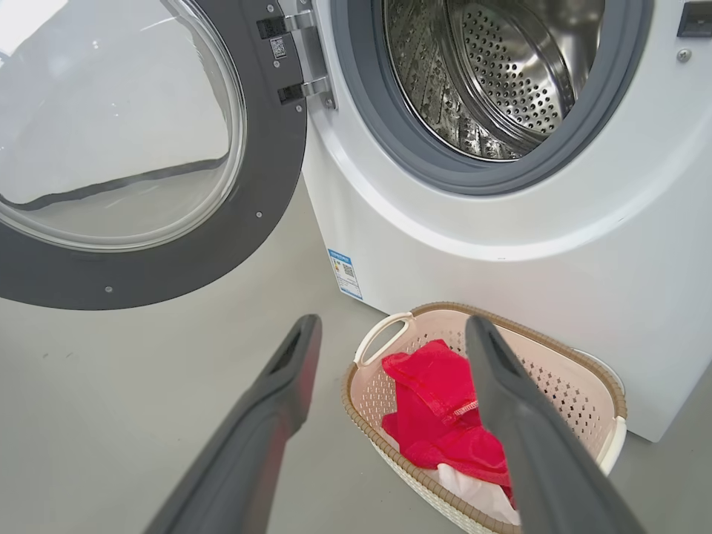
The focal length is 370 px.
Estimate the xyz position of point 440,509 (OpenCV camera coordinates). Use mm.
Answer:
(87, 249, 370)

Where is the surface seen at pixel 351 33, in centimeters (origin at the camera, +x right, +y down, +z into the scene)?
(-0.6, -26.6, 41.6)

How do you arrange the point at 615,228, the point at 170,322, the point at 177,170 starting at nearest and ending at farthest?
the point at 615,228
the point at 177,170
the point at 170,322

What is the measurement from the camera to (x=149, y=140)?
0.403 metres

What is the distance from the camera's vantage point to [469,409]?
1.231 ft

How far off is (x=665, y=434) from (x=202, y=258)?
61.2cm

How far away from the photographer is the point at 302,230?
103.0cm

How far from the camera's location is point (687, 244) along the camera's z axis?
0.869 feet

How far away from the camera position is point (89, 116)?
1.213 ft

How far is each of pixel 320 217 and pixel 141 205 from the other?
0.286m

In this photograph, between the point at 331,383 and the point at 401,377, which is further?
the point at 331,383

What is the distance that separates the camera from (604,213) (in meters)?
0.310

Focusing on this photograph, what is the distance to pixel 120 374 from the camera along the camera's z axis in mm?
730

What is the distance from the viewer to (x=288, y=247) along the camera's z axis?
3.182ft

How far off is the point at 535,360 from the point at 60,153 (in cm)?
55.9

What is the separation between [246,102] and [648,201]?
0.410m

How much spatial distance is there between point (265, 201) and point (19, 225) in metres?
0.247

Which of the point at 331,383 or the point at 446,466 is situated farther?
the point at 331,383

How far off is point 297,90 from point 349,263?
0.306m

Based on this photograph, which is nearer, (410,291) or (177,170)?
(177,170)

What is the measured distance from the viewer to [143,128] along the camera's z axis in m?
0.396

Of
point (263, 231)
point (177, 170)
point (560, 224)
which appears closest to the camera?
point (560, 224)

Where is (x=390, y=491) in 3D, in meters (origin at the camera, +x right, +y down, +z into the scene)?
(0.041, 0.273, 0.442)
